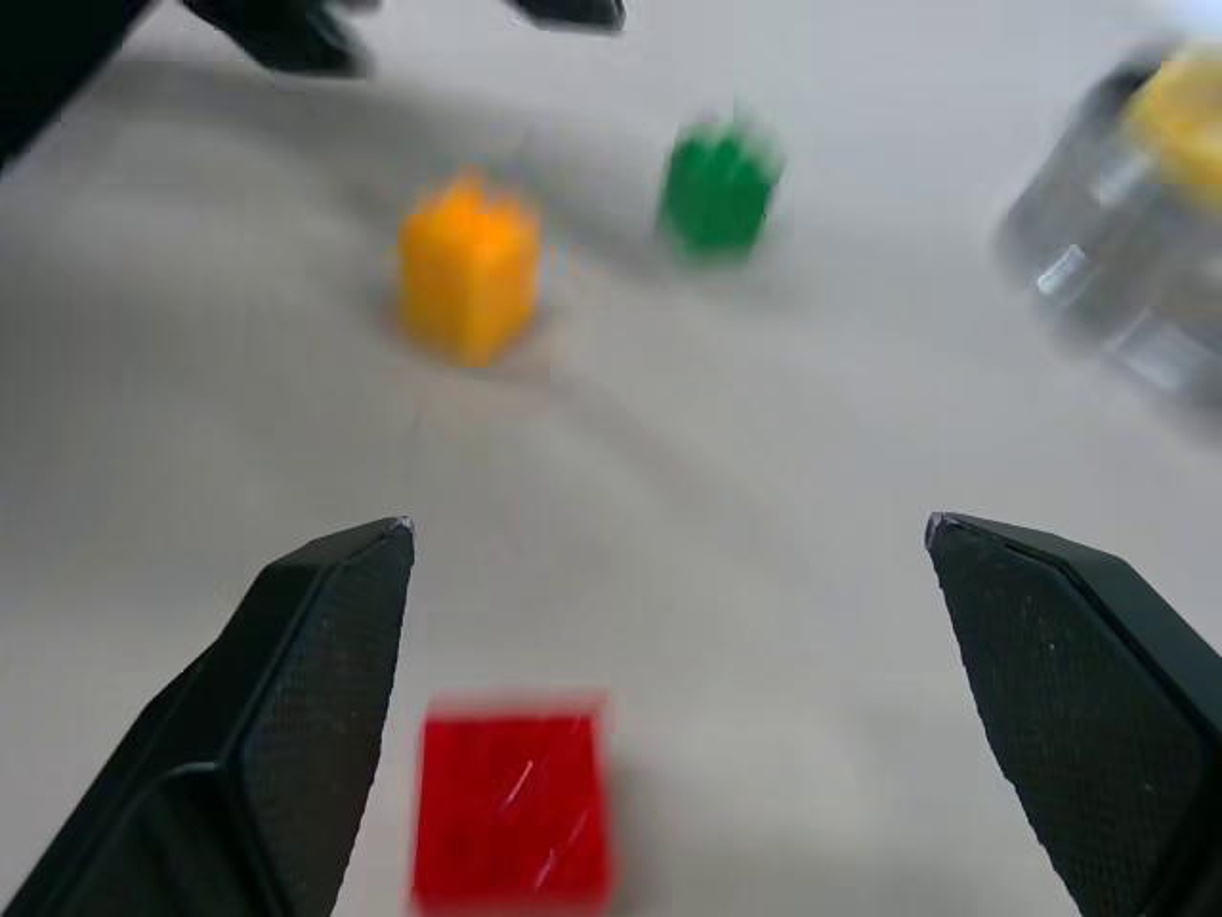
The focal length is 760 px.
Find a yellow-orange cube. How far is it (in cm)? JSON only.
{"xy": [466, 266], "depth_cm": 21.3}
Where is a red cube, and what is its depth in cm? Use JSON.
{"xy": [516, 805], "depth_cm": 12.3}
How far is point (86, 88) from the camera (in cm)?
29.1
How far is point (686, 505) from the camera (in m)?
0.211
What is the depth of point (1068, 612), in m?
0.072
